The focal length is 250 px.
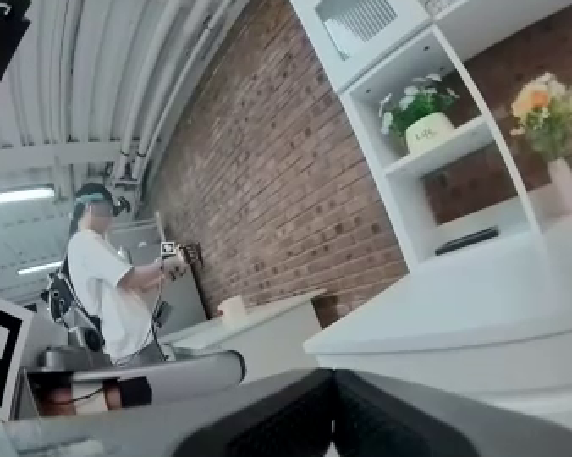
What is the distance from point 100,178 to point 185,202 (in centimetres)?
167.9

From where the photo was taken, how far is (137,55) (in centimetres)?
182.1

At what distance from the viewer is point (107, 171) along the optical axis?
304.5 centimetres

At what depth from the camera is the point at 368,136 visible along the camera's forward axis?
23.29 inches

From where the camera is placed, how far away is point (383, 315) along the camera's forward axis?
31.5 cm

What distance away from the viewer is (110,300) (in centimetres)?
96.0

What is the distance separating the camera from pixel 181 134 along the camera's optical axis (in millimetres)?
2253

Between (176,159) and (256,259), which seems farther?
(176,159)

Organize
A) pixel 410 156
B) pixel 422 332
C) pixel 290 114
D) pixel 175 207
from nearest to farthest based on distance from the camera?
pixel 422 332 < pixel 410 156 < pixel 290 114 < pixel 175 207

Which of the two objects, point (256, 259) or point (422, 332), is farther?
point (256, 259)

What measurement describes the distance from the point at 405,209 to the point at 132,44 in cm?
237.9

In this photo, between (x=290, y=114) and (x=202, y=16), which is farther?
(x=202, y=16)

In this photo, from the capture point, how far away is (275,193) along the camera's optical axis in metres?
1.37

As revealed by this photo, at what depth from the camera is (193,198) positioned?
2.17m

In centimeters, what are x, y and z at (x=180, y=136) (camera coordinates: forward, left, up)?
(227.3, 98.7, 84.1)

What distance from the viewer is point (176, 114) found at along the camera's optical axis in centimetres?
222.6

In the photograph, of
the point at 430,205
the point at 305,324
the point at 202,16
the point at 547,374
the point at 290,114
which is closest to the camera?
the point at 547,374

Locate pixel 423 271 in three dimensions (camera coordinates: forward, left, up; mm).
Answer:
(472, -283, -90)

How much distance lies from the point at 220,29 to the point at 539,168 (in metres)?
2.00

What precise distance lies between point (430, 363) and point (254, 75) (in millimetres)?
1595

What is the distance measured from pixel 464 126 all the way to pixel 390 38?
0.28 m

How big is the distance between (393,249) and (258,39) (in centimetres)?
139.5

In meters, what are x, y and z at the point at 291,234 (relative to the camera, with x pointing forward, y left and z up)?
(1.309, -0.029, -0.030)
